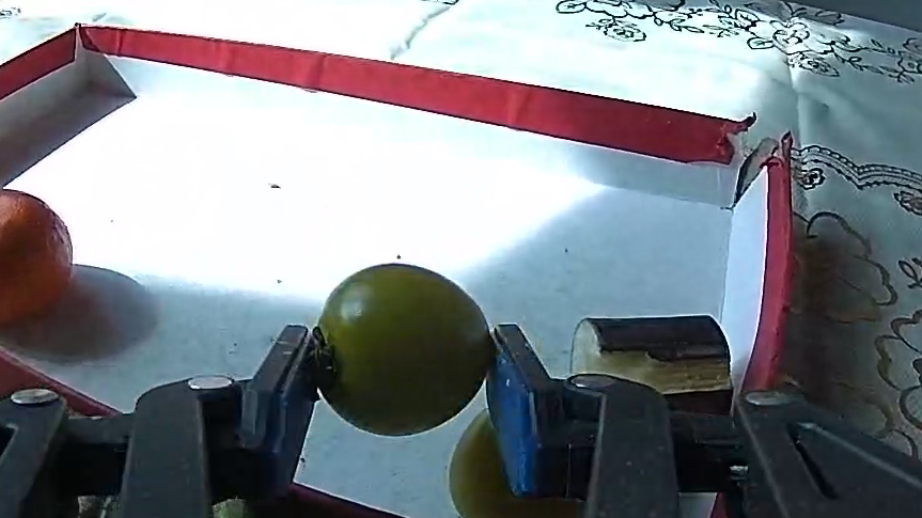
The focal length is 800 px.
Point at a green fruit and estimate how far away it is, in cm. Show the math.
Location: (409, 341)
Edges: (401, 264), (412, 434)
Size in the image = sqrt((412 - 401)**2 + (434 - 264)**2) = 170 px
Actual size ~ 2.8 cm
Depth = focal length * actual size / size in the image = 800 * 2.8 / 170 = 13.2 cm
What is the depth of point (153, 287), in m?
0.249
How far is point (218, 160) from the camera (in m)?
0.318
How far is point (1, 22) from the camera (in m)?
0.477
